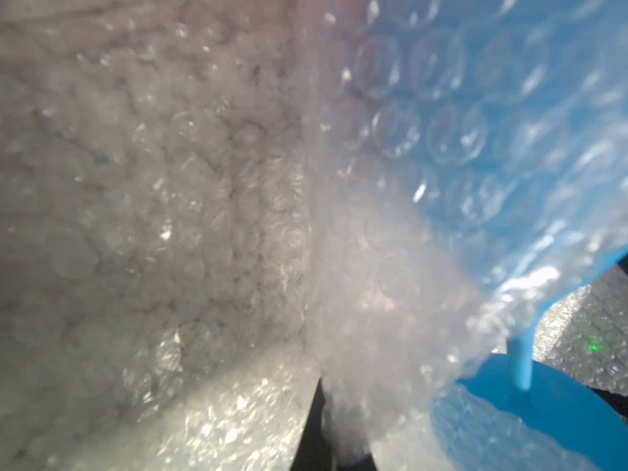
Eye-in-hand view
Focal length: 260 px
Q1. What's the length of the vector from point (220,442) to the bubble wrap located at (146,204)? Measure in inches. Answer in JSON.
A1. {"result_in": 3.6}

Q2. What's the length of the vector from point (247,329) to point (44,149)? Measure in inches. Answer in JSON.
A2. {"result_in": 2.9}

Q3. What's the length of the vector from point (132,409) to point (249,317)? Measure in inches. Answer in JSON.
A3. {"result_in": 1.8}

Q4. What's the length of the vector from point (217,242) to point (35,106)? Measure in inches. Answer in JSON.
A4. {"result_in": 2.0}

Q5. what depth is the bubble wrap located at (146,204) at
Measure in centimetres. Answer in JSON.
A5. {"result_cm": 7.8}

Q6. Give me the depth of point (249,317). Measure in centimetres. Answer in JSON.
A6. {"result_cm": 10.1}

